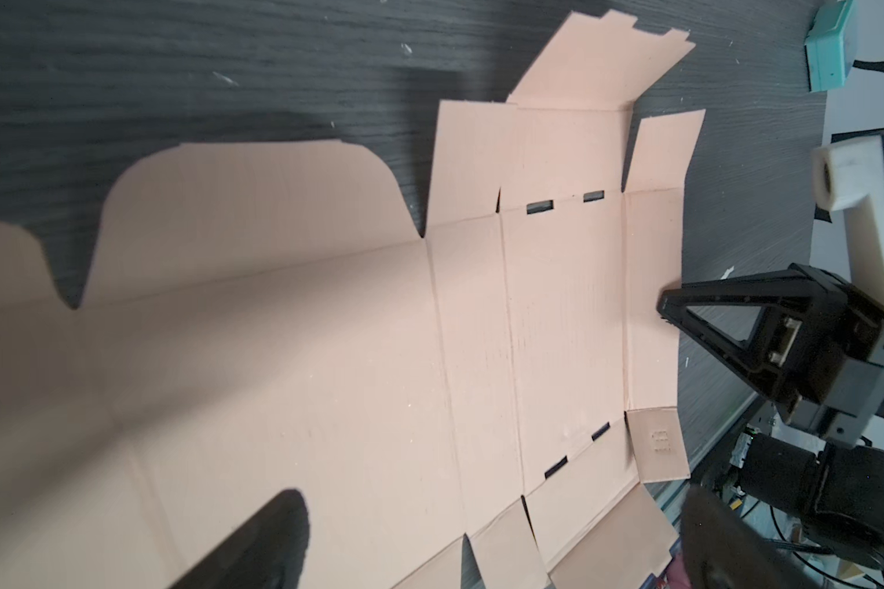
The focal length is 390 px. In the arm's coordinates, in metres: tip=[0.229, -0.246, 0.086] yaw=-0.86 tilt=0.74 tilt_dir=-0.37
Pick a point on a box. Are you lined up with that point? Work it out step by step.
Box: at (442, 378)
Going straight down, the gripper lands at: (364, 409)
Offset right in the picture ≈ 0.035 m
Offset up in the picture ≈ 0.004 m
Picture right, in the arm's axes = (cos(yaw), sin(yaw)) = (cos(-0.86), sin(-0.86)) = (0.652, -0.758)
Picture up, in the arm's axes = (-sin(yaw), cos(yaw)) = (0.758, 0.652)
Move = offset right · picture right + offset up · picture up = 0.035 · (0.652, -0.758) + 0.004 · (0.758, 0.652) = (0.026, -0.024) m
Target = tip + move = (0.229, -0.246) + (0.026, -0.024) = (0.255, -0.270) m
Distance to move = √(0.026² + (-0.024)²) = 0.035 m
Lined up (within 0.02 m)? 0.035 ≥ 0.02, so no
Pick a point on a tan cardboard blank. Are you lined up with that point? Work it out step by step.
Tan cardboard blank: at (503, 545)
Going straight down, the gripper lands at: (364, 409)
Offset right in the picture ≈ 0.075 m
Offset up in the picture ≈ -0.095 m
Picture right, in the arm's axes = (cos(yaw), sin(yaw)) = (cos(-0.86), sin(-0.86)) = (0.652, -0.758)
Picture up, in the arm's axes = (-sin(yaw), cos(yaw)) = (0.758, 0.652)
Move = offset right · picture right + offset up · picture up = 0.075 · (0.652, -0.758) + (-0.095) · (0.758, 0.652) = (-0.023, -0.119) m
Target = tip + move = (0.229, -0.246) + (-0.023, -0.119) = (0.206, -0.365) m
Distance to move = √((-0.023)² + (-0.119)²) = 0.121 m
Lined up (within 0.02 m)? 0.121 ≥ 0.02, so no
